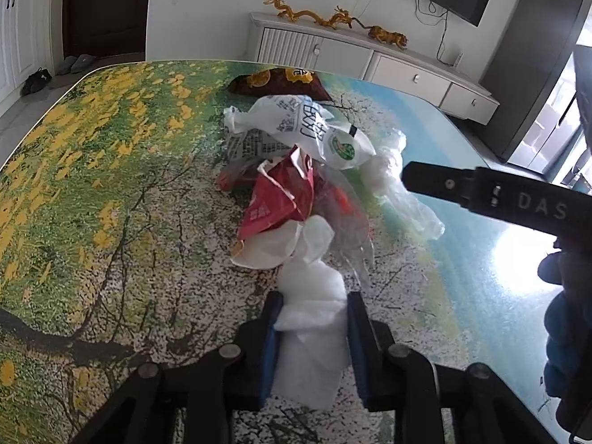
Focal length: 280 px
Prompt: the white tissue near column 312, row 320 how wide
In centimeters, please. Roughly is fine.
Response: 3

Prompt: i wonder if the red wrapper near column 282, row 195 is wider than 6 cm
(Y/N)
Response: N

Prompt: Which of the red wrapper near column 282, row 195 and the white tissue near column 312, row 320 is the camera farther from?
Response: red wrapper

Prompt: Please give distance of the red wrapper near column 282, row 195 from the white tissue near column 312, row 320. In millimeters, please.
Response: 61

